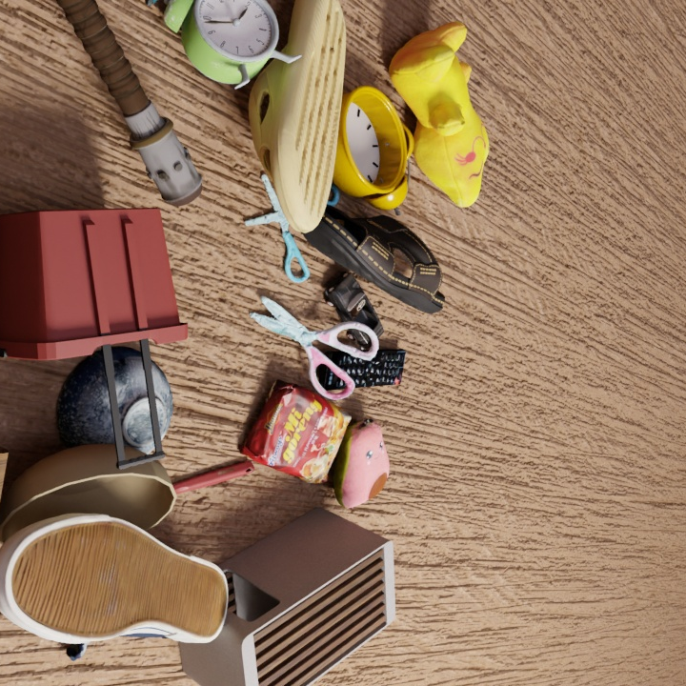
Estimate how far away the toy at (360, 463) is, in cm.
107.0
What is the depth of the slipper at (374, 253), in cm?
96.8
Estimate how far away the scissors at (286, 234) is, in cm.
93.7
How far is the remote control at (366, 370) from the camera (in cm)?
105.9
